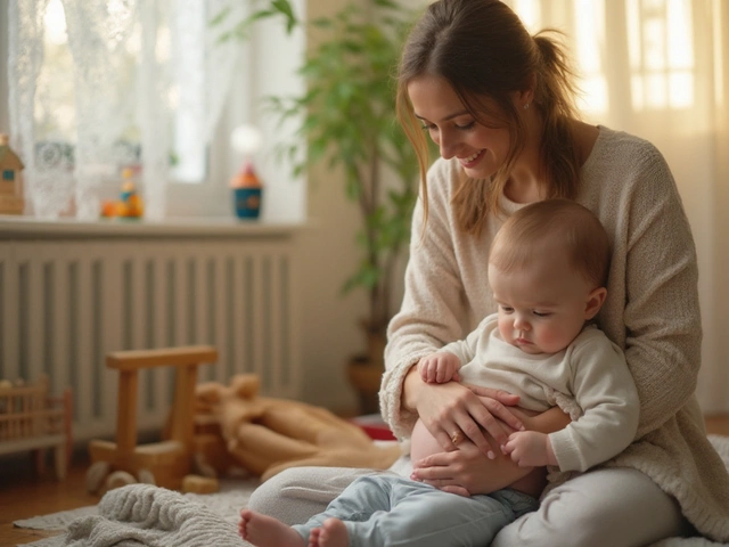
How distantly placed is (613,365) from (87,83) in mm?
1746

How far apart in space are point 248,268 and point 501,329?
1.62m

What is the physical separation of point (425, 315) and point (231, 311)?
1330mm

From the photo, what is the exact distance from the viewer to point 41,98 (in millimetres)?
2328

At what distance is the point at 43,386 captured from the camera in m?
2.13

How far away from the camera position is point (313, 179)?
3.05m

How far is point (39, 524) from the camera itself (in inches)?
66.9

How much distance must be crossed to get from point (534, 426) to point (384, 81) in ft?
6.11

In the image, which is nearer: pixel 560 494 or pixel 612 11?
pixel 560 494

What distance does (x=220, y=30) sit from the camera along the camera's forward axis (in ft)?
9.23

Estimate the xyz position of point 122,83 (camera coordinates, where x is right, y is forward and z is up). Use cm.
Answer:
(-73, 257, 57)

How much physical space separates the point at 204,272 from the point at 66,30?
0.80 metres

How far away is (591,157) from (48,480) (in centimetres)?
156

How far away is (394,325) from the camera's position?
156cm

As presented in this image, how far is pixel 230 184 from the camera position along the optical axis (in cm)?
293

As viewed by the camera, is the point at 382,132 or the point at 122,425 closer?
the point at 122,425

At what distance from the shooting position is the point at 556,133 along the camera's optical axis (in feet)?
4.57

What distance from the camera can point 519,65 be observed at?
1.32 metres

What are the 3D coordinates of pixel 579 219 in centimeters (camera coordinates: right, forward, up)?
(32, 126, 8)

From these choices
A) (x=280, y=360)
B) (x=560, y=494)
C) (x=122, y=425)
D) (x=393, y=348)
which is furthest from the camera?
(x=280, y=360)

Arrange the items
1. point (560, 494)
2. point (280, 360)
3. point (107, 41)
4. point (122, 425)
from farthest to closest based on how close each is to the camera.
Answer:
point (280, 360)
point (107, 41)
point (122, 425)
point (560, 494)

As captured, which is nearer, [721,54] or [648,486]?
[648,486]

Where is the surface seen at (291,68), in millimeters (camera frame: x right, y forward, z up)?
(-259, 3021, 721)
